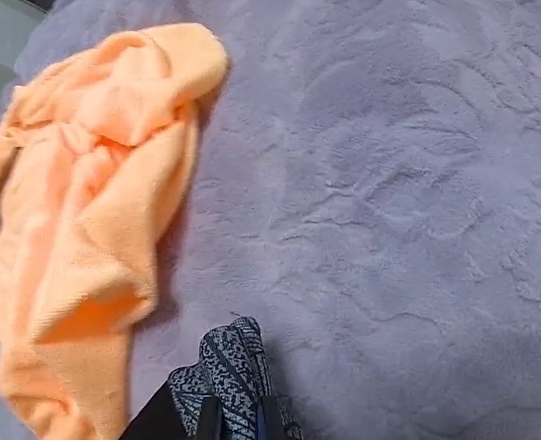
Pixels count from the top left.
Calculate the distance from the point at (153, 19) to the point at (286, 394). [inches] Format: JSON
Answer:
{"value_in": 12}
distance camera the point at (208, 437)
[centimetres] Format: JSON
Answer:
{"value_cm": 9}
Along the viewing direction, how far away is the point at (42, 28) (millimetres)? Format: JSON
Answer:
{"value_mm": 580}
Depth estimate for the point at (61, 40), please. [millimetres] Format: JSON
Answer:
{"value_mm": 463}
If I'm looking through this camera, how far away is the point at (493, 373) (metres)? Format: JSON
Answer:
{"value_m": 0.11}
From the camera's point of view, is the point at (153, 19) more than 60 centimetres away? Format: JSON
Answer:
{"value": false}
